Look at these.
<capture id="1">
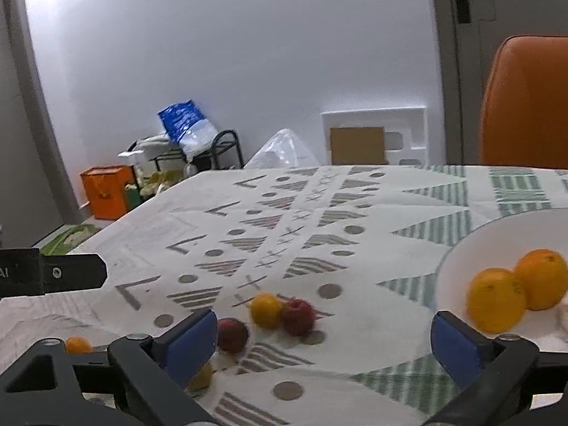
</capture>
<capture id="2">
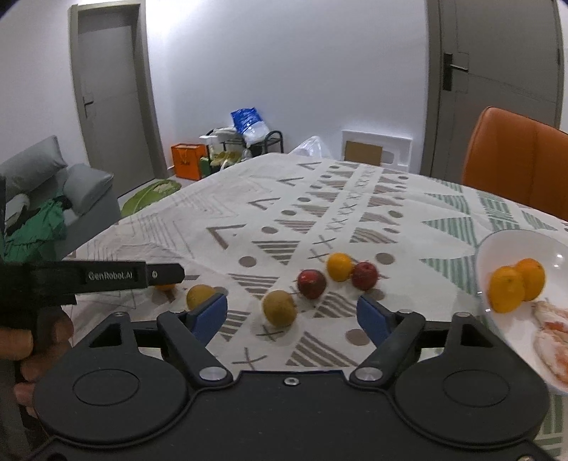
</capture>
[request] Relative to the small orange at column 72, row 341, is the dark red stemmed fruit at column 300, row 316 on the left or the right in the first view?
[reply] Right.
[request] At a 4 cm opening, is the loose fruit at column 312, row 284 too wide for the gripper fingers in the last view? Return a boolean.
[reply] False
